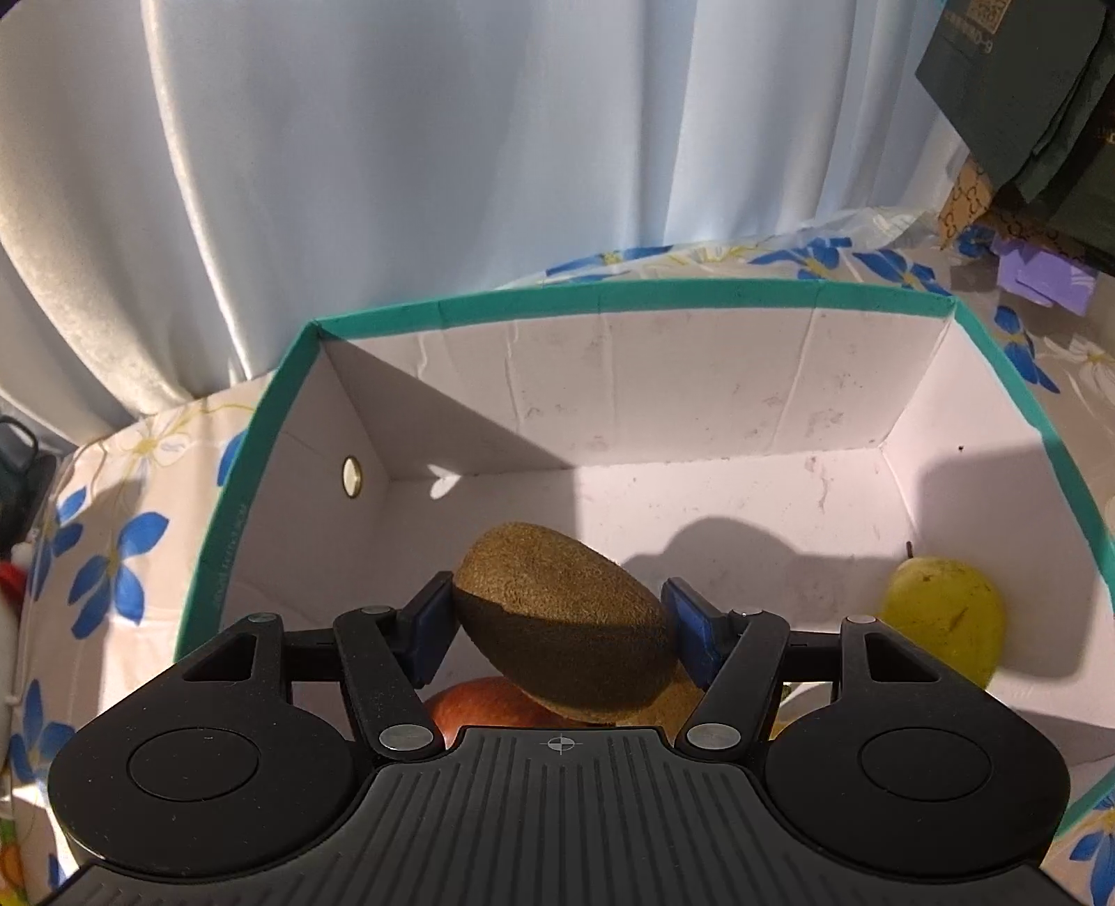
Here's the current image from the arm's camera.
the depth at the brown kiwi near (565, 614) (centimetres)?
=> Approximately 11.8 centimetres.
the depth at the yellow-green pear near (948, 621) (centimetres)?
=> Approximately 14.3 centimetres.
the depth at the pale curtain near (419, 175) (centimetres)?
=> Approximately 29.2 centimetres.
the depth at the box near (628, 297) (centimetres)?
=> Approximately 18.6 centimetres.
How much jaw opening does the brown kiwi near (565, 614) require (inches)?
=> Approximately 1.6 inches.
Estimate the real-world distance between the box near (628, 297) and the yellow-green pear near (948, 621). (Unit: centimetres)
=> Approximately 17.1 centimetres.
